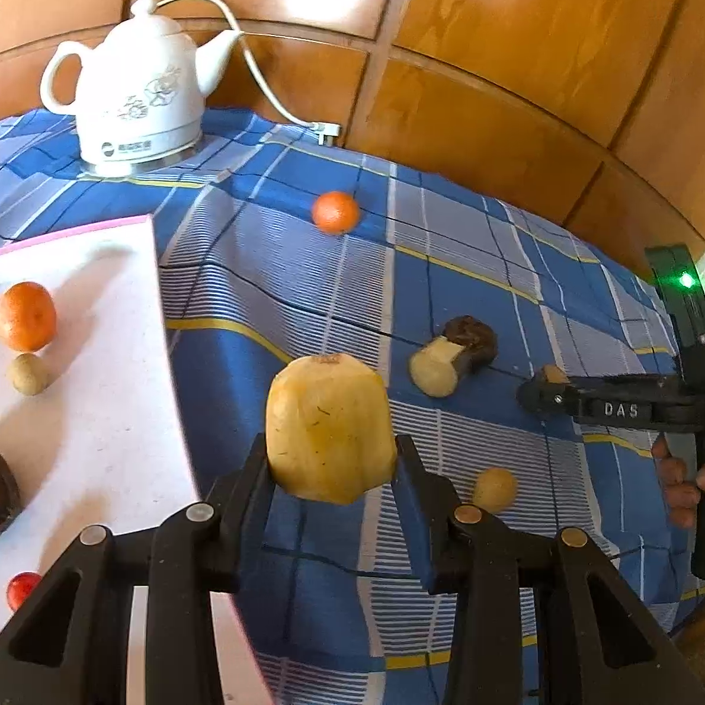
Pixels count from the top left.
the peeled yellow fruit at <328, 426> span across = 3.7 centimetres.
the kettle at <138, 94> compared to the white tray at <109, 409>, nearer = The white tray.
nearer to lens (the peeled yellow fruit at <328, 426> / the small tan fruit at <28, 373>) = The peeled yellow fruit.
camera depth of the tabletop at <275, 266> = 26.0 centimetres.
